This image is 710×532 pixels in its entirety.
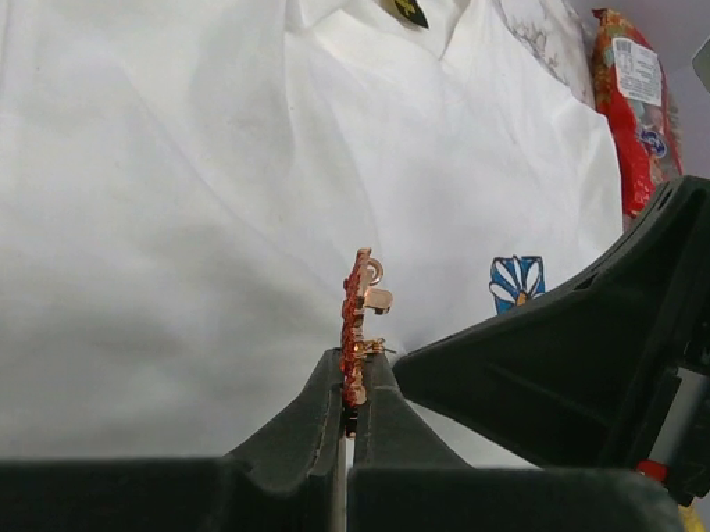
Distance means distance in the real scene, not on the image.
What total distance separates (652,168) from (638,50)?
137 mm

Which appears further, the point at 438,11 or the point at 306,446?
the point at 438,11

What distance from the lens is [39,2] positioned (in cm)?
15.5

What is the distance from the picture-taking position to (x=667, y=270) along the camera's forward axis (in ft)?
0.49

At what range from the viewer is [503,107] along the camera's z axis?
1.263 feet

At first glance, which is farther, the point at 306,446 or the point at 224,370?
the point at 224,370

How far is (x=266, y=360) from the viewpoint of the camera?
0.628 feet

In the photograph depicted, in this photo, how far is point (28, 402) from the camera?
135 millimetres

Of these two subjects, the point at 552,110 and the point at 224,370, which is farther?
the point at 552,110

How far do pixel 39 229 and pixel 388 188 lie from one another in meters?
0.16

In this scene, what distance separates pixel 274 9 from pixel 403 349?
0.15 m

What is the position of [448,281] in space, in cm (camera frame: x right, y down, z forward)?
(5.1, 0.8, 29.3)

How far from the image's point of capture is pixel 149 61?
0.581ft

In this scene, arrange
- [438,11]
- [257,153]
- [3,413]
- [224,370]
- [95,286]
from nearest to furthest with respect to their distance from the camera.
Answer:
1. [3,413]
2. [95,286]
3. [224,370]
4. [257,153]
5. [438,11]

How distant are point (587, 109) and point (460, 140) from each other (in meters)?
0.22

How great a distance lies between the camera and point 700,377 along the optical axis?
0.454ft

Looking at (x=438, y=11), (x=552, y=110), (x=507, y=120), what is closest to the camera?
(x=438, y=11)

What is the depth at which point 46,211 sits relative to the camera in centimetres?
14.7

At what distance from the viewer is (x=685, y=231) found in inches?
5.79

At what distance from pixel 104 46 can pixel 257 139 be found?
0.06 meters

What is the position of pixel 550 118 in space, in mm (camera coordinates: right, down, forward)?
(164, -123, 453)

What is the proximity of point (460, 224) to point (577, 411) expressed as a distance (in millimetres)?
162

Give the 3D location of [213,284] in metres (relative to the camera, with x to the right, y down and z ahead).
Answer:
(-0.046, 0.006, 0.181)
